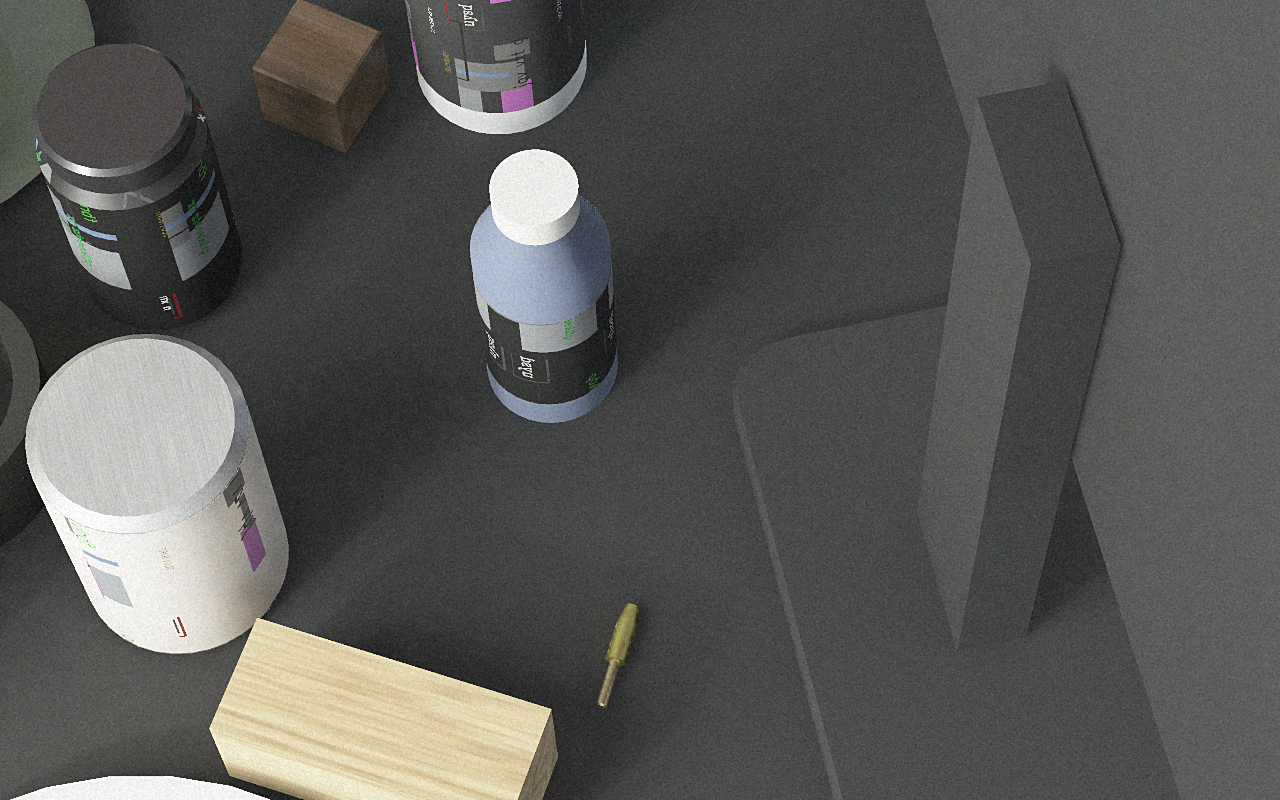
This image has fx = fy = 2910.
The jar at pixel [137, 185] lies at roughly 1010 mm from the camera.
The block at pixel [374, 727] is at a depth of 975 mm.
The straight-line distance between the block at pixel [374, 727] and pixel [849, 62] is 345 mm.
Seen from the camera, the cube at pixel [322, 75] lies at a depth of 1108 mm.
